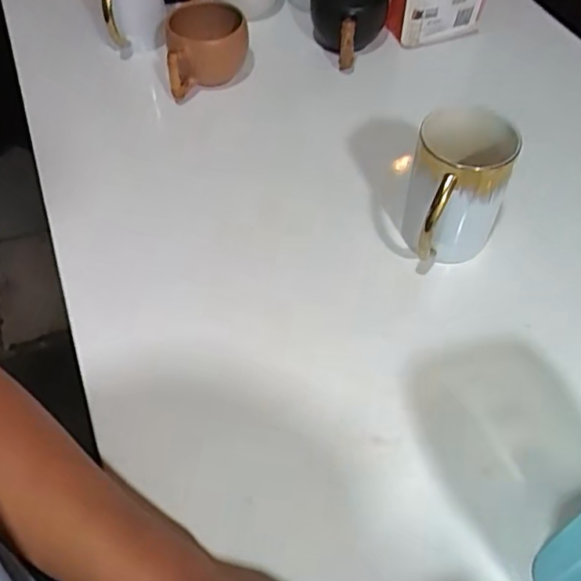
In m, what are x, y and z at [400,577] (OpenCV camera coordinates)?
(0.065, 0.169, 0.360)

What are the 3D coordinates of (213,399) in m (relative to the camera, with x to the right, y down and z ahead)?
(-0.054, 0.077, 0.428)

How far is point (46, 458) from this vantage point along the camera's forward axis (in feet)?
1.092

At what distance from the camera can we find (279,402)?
42.8 centimetres

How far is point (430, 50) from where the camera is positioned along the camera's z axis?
689 millimetres

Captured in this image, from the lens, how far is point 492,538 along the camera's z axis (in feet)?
1.213

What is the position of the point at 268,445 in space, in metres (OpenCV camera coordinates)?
(-0.015, 0.103, 0.405)

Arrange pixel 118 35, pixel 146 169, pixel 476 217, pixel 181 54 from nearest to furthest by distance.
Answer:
pixel 476 217, pixel 181 54, pixel 118 35, pixel 146 169

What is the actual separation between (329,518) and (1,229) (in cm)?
163.6

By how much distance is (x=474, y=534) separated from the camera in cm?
37.3

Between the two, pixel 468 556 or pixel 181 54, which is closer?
pixel 468 556

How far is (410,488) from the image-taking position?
391 millimetres

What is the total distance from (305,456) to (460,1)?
21.03 inches

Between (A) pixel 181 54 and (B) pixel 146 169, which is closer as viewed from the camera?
(A) pixel 181 54

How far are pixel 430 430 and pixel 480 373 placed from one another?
0.066 metres

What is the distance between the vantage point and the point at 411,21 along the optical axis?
26.65 inches

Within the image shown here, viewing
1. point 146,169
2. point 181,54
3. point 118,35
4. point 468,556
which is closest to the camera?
point 468,556

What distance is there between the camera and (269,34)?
0.706 metres

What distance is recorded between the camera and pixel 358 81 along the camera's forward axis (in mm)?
672

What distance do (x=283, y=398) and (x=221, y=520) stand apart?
0.305ft

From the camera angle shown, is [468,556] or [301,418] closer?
[468,556]

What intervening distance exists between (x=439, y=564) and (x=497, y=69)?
1.706ft

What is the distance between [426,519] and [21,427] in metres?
0.246
